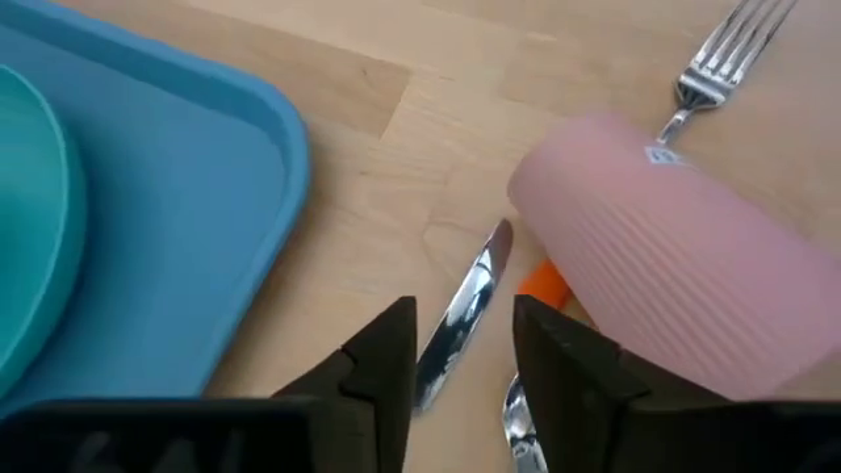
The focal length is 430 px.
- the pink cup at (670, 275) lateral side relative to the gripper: Right.
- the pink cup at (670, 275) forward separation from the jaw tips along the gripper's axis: 3.6 cm.
